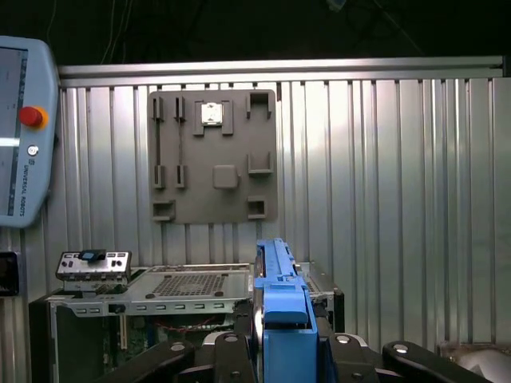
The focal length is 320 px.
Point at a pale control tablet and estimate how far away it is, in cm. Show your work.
Location: (23, 136)
Edge pixels: (29, 38), (29, 225)
Size in the image = 225 - 38 = 187 px
Physical size: about 29.0 cm
Depth = focal length * physical size / size in the image = 320 * 29.0 / 187 = 49.6 cm
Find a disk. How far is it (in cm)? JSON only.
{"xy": [277, 270], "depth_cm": 17.4}
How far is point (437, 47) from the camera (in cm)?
135.1
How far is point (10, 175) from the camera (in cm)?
48.8
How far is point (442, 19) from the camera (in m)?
1.34
